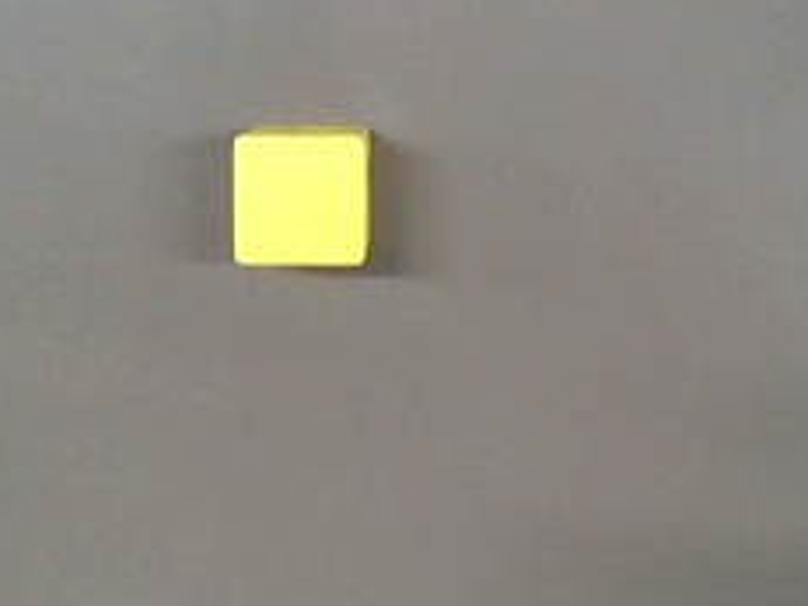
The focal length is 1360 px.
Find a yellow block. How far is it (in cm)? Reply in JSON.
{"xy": [299, 173], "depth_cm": 51.1}
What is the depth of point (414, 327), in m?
0.563
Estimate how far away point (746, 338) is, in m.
0.556
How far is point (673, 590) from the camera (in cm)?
57.4
